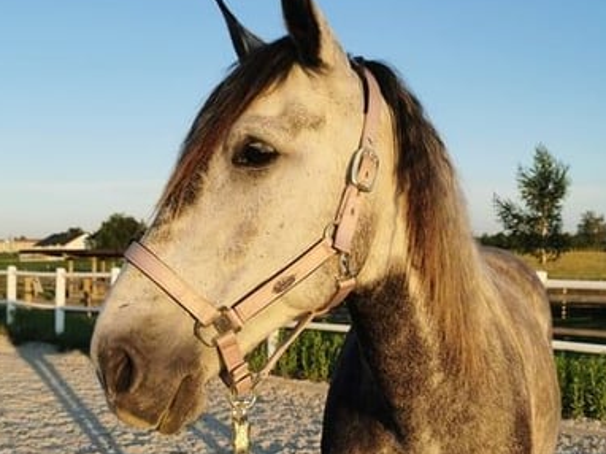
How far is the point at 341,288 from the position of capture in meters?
1.83

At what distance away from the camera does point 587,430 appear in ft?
25.8

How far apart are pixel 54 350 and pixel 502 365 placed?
14.3 m

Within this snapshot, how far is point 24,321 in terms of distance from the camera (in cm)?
1691

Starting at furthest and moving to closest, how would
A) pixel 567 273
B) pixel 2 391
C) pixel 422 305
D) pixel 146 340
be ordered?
1. pixel 567 273
2. pixel 2 391
3. pixel 422 305
4. pixel 146 340

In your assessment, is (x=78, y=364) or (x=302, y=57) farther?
(x=78, y=364)

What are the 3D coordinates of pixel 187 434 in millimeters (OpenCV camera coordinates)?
(-1371, 2463, 8020)

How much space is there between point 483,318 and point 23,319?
55.1ft

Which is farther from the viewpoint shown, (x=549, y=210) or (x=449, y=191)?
(x=549, y=210)

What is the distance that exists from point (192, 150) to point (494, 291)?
1.37 metres

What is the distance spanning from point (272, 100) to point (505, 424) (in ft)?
4.30

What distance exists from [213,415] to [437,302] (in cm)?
773

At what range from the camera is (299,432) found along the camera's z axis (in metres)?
8.06

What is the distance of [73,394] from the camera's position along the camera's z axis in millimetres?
10438

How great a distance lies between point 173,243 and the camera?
1.70m

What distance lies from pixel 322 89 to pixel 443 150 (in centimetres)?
45

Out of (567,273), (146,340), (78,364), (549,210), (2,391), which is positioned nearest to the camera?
(146,340)

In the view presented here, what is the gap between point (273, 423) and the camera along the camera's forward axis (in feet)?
28.2

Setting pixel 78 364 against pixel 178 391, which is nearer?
pixel 178 391

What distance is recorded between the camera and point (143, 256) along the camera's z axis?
168 centimetres

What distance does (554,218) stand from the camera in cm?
1929

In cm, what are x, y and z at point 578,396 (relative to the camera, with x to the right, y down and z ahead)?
(339, 208, 841)

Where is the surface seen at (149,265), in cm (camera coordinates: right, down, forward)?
(-37, 10, 166)
